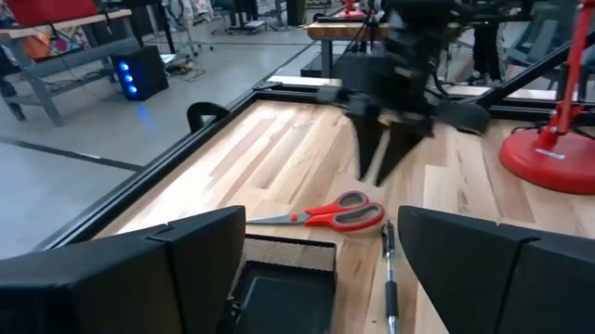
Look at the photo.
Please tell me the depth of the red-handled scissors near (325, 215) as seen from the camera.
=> About 0.41 m
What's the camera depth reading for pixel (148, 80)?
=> About 3.34 m
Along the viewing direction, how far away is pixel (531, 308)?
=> About 0.06 m
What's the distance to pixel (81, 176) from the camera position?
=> About 2.20 m
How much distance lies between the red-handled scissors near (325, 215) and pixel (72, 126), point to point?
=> About 3.41 m
